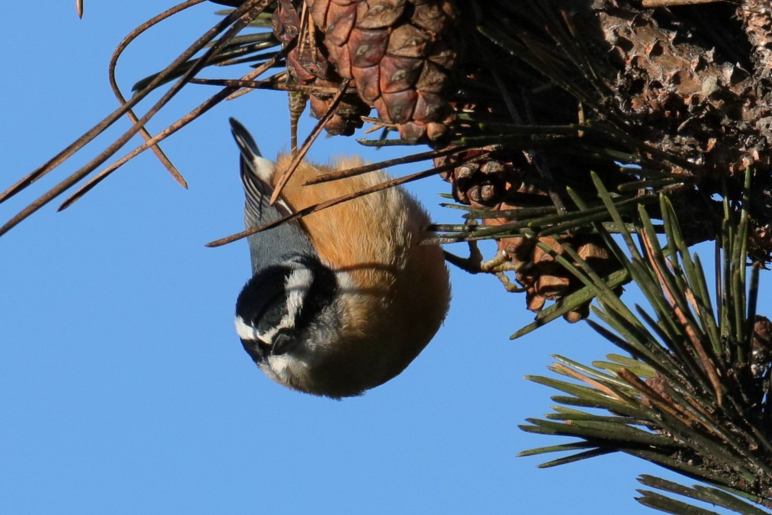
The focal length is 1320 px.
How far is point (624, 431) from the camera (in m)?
0.335
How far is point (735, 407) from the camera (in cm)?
32.3
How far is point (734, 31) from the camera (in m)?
0.346
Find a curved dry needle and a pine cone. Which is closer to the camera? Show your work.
Curved dry needle: pixel (162, 134), depth ≈ 32.3 cm
Pine cone: pixel (524, 251), depth ≈ 37.9 cm
Compare the depths: 32.3 < 37.9
Answer: curved dry needle
